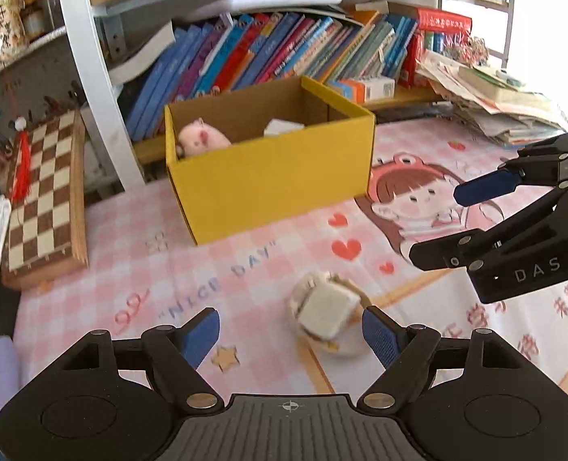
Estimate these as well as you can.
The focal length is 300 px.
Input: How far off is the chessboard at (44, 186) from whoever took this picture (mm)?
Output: 340 millimeters
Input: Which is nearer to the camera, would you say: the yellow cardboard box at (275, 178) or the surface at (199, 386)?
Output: the surface at (199, 386)
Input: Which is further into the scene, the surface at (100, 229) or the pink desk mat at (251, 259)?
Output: the surface at (100, 229)
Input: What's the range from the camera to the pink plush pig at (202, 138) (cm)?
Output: 37.0 centimeters
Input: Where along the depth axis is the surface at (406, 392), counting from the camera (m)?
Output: 0.060 meters
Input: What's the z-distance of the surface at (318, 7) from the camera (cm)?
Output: 46.8 centimeters
